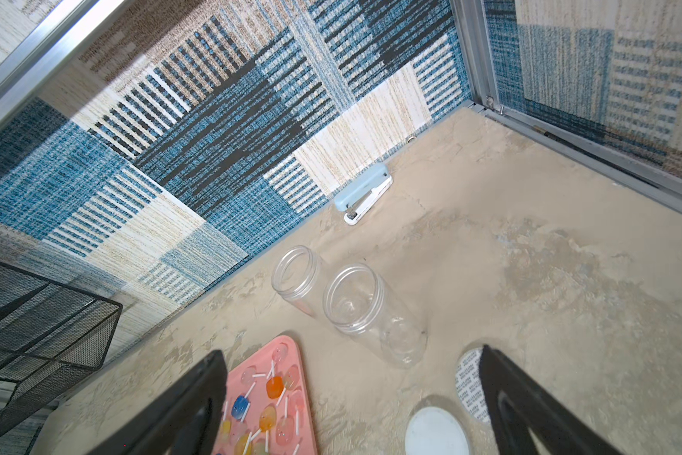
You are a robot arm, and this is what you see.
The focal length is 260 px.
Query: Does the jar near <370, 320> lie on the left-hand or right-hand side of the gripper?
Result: Confirmed: right.
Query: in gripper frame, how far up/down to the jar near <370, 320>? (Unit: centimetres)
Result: The up/down move of the end effector in its own frame that lines it up with the jar near <370, 320> is 6.6 cm down.
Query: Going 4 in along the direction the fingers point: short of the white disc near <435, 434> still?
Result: No
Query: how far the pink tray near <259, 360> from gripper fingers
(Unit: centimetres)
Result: The fingertips are 34.3 cm from the pink tray near <259, 360>.
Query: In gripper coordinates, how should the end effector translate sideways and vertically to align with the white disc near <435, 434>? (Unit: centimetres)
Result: Aligning the claw with the white disc near <435, 434> in the gripper frame takes 6.7 cm right and 16.3 cm down.
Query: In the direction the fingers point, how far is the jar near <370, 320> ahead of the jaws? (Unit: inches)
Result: I'd say 3.3 in.
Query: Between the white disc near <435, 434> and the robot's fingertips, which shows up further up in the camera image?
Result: In the camera image, the robot's fingertips appear further up.
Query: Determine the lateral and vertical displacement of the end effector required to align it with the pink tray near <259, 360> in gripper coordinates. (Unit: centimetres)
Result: Aligning the claw with the pink tray near <259, 360> in gripper coordinates takes 14.0 cm left and 25.0 cm down.
